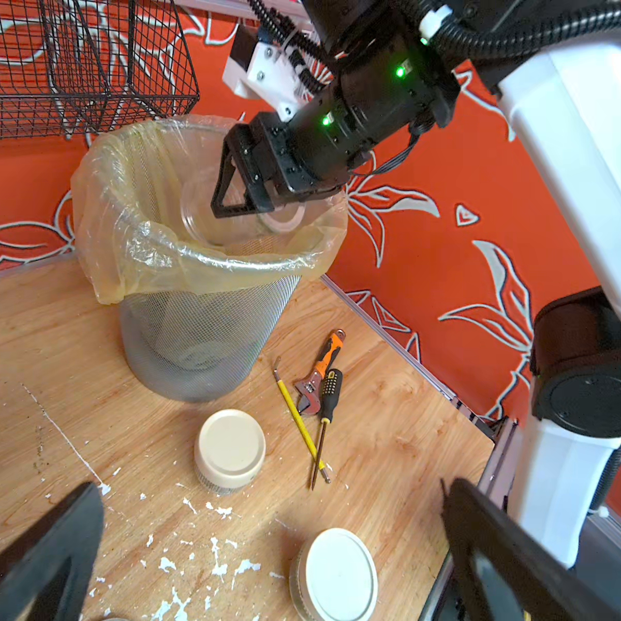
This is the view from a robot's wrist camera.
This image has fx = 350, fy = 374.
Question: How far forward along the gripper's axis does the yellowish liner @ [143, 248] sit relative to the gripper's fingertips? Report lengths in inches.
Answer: 8.7 inches

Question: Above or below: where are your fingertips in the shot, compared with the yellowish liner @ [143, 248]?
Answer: below

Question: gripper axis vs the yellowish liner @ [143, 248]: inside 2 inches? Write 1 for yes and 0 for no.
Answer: 0

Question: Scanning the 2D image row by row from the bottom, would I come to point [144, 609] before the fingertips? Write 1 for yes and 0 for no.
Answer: 1

